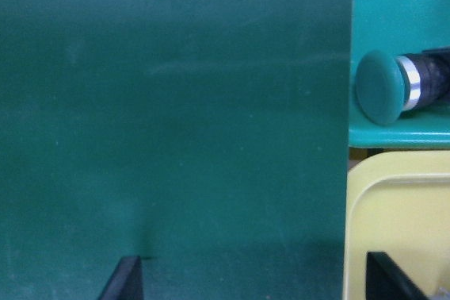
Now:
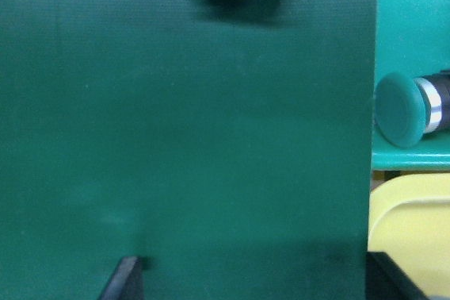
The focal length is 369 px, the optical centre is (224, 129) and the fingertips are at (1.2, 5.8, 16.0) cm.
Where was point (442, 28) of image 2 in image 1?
[424, 7]
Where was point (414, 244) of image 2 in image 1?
[396, 224]
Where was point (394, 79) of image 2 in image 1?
[375, 57]
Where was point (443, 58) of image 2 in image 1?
[424, 37]
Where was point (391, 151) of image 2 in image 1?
[371, 129]
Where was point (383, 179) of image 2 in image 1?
[364, 157]
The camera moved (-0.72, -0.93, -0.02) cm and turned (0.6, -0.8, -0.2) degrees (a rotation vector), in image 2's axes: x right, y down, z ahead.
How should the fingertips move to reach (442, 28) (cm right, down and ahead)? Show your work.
In image 1: (424, 7)
Lens distortion: small
Corrected for the turn = (424, 7) rotated by (-0.6, 0.8, 0.2) degrees = (430, 11)
Disparity in y = 11 − 28 = -17 px
Pixels from centre = 11 − 129 = -118 px
Depth = (focal length × move down − pixels from centre × move ahead) ÷ disparity = (369 × (-0.93) − (-118) × (-0.02)) ÷ (-17) = (-343.17 − 2.36) ÷ (-17) = -345.53 ÷ (-17) = 20.3 cm
Right of the camera = (x − centre x) × depth ÷ focal length = (442 − 224) × 20.3 ÷ 369 = 12.0 cm
Down from the camera = (y − centre y) × depth ÷ focal length = (28 − 129) × 20.3 ÷ 369 = -5.6 cm
From the fingertips = (right, down, depth) − fingertips = (12.0, -5.6, 20.3) − (1.2, 5.8, 16.0) = (10.8, -11.4, 4.3) cm
Would the fingertips close on that exact spot? no
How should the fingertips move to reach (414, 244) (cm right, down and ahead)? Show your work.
In image 1: (396, 224)
Lens distortion: small
Corrected for the turn = (396, 224) rotated by (-0.6, 0.8, 0.2) degrees = (402, 229)
Disparity in y = 229 − 244 = -15 px
Pixels from centre = 229 − 129 = 100 px
Depth = (focal length × move down − pixels from centre × move ahead) ÷ disparity = (369 × (-0.93) − 100 × (-0.02)) ÷ (-15) = (-343.17 − (-2)) ÷ (-15) = -341.17 ÷ (-15) = 22.7 cm
Right of the camera = (x − centre x) × depth ÷ focal length = (414 − 224) × 22.7 ÷ 369 = 11.7 cm
Down from the camera = (y − centre y) × depth ÷ focal length = (244 − 129) × 22.7 ÷ 369 = 7.1 cm
From the fingertips = (right, down, depth) − fingertips = (11.7, 7.1, 22.7) − (1.2, 5.8, 16.0) = (10.5, 1.3, 6.7) cm
Would the fingertips close on that exact spot? no
